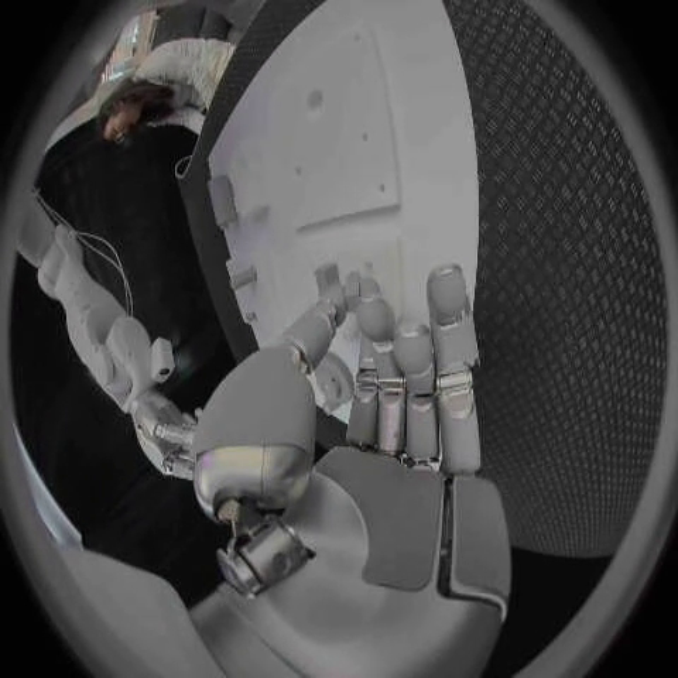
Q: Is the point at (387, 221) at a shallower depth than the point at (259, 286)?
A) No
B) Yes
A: B
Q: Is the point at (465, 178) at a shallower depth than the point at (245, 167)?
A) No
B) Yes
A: B
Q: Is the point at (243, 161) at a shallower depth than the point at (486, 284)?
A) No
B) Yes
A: A
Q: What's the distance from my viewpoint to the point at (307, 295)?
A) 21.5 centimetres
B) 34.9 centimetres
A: A
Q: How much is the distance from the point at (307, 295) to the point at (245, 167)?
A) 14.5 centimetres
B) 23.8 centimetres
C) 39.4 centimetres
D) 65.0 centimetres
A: A
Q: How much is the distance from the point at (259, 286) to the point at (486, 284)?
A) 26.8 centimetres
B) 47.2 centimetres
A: A
